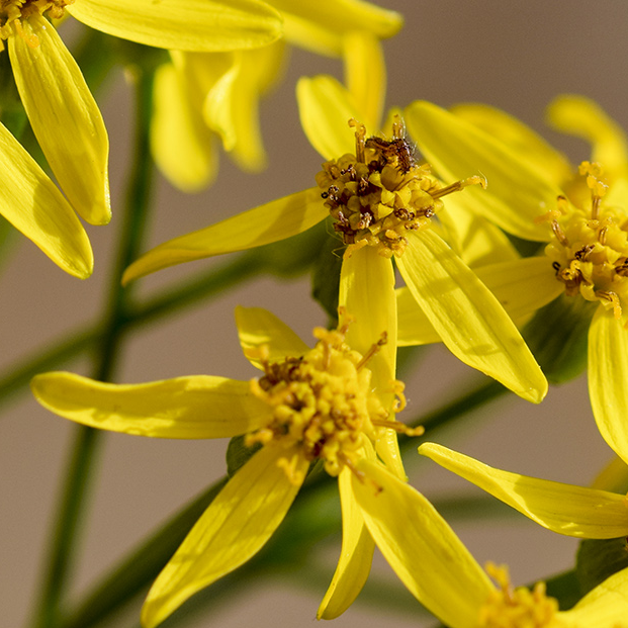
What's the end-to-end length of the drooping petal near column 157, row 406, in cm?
1.0 centimetres
